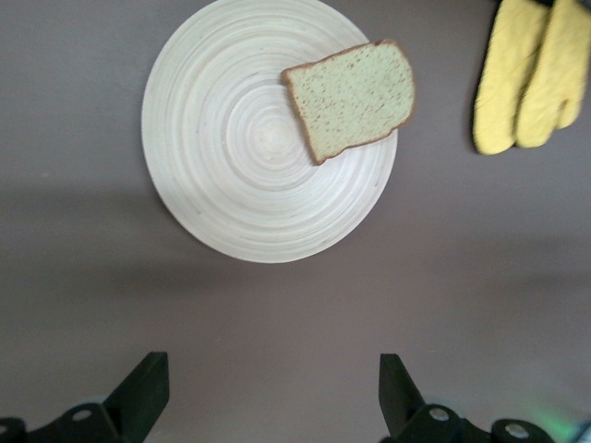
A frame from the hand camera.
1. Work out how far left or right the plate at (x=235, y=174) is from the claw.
0.066 m to the left
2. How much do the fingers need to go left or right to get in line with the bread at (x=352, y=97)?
0.073 m to the right
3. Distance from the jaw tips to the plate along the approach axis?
roughly 0.271 m
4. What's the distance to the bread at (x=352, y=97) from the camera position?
roughly 0.419 m
